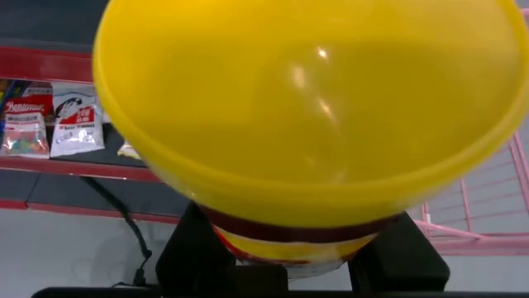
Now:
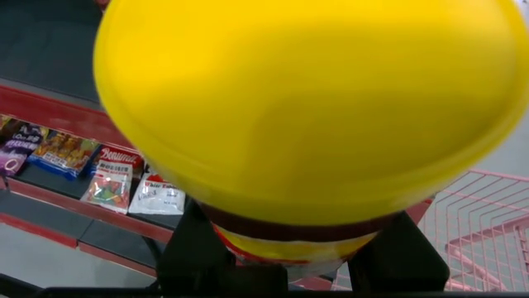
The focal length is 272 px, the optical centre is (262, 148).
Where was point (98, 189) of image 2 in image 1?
[12, 142]
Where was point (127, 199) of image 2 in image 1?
[46, 145]
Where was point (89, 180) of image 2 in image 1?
[3, 135]
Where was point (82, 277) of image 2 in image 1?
[41, 233]
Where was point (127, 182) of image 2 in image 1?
[41, 129]
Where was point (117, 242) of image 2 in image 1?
[65, 195]
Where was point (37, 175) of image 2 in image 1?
out of view
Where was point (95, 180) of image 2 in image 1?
[7, 134]
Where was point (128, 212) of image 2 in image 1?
[50, 156]
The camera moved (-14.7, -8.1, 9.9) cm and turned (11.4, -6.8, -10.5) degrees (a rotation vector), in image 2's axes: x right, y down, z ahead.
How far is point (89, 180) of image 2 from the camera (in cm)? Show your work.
Same point in image 1: (3, 135)
Lens distortion: small
Without the rotation = (3, 135) rotated by (-11.4, 6.8, 10.5) degrees = (61, 148)
Shift in y = 148 - 180 = -32 px
Pixels from centre = 148 - 148 = 0 px
Depth = (focal length * move down - pixels from centre * move ahead) / shift = (272 * (-8.1) - 0 * 9.9) / (-32) = (-2203.2 - 0) / (-32) = -2203.2 / (-32) = 68.8 cm
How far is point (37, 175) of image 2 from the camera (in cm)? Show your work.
Same point in image 1: out of view, so can't triangulate
Depth by eye: about 70.4 cm
